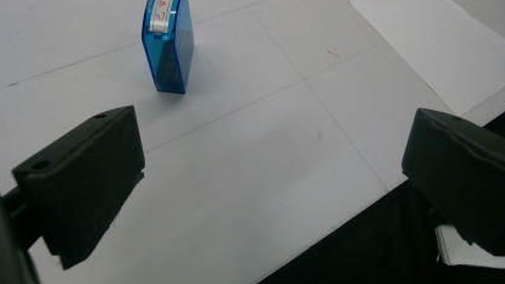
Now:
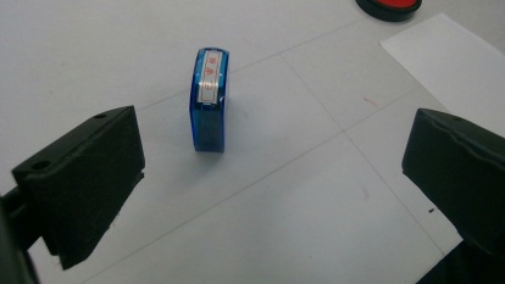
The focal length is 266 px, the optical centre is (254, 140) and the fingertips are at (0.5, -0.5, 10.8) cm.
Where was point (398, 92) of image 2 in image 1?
[362, 46]
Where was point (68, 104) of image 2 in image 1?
[35, 45]
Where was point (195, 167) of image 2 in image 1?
[156, 106]
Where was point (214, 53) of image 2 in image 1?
out of view
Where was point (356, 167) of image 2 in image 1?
[313, 112]
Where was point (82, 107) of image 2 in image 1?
[48, 49]
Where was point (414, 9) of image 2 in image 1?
out of view
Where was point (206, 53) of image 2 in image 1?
out of view
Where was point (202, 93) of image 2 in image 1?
[153, 23]
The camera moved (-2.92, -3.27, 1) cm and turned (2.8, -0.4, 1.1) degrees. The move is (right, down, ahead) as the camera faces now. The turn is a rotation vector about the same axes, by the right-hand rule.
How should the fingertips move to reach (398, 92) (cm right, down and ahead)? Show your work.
Match in image 1: (362, 46)
Lens distortion: small
With the camera's turn undone = (362, 46) rotated by (-2.8, 0.4, -1.1) degrees = (361, 58)
Disparity in x = 361 - 398 = -37 px
Pixels from centre = 361 - 254 = 107 px
Depth = (focal length * move right - pixels from centre * move ahead) / disparity = (266 * (-2.92) - 107 * 1) / (-37) = (-776.72 - 107) / (-37) = -883.72 / (-37) = 23.9 cm
Right of the camera = (x - centre x) * depth / focal length = (398 - 254) * 23.9 / 266 = 12.9 cm
Down from the camera = (y - centre y) * depth / focal length = (92 - 140) * 23.9 / 266 = -4.3 cm
From the fingertips = (right, down, depth) - fingertips = (12.9, -4.3, 23.9) - (0.5, -0.5, 10.8) = (12.4, -3.8, 13.1) cm
Would the fingertips close on that exact spot? no
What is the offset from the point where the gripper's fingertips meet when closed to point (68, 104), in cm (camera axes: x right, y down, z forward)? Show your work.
Match in image 1: (35, 45)
Lens distortion: small
With the camera's turn undone = (35, 45) rotated by (-2.8, 0.4, -1.1) degrees = (40, 64)
Disparity in y = 64 - 104 = -40 px
Pixels from centre = 64 - 140 = -76 px
Depth = (focal length * move down - pixels from centre * move ahead) / disparity = (266 * (-3.27) - (-76) * 1) / (-40) = (-869.82 - (-76)) / (-40) = -793.82 / (-40) = 19.8 cm
Right of the camera: about -14.0 cm
Down from the camera: about -2.7 cm
From the fingertips = (right, down, depth) - fingertips = (-14.0, -2.7, 19.8) - (0.5, -0.5, 10.8) = (-14.5, -2.2, 9.0) cm
Would the fingertips close on that exact spot? no
